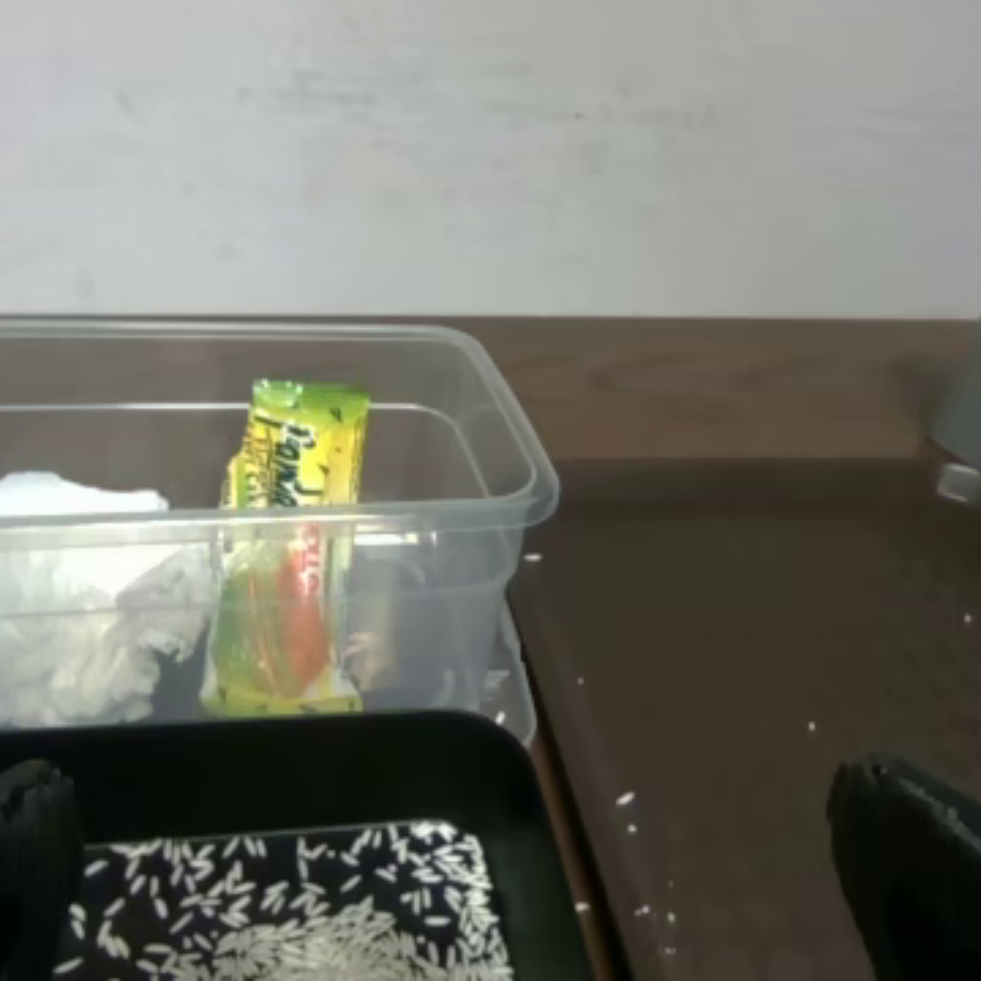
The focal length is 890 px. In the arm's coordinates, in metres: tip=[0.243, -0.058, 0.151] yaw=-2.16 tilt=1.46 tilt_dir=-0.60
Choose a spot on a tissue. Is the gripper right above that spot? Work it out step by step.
Tissue: pixel (58, 628)
Spot straight below the gripper: below the picture
Offset right in the picture ≈ -0.096 m
Offset up in the picture ≈ 0.121 m
Picture right, in the arm's axes = (cos(yaw), sin(yaw)) = (cos(-2.16), sin(-2.16)) = (-0.556, -0.831)
Picture up, in the arm's axes = (-sin(yaw), cos(yaw)) = (0.831, -0.556)
Move = offset right × picture right + offset up × picture up = -0.096 × (-0.556, -0.831) + 0.121 × (0.831, -0.556) = (0.154, 0.012) m
New position = tip + move = (0.243, -0.058) + (0.154, 0.012) = (0.397, -0.046) m
Distance to move = √(0.154² + 0.012²) = 0.154 m
Lined up (within 0.02 m)? 0.154 ≥ 0.02, so no
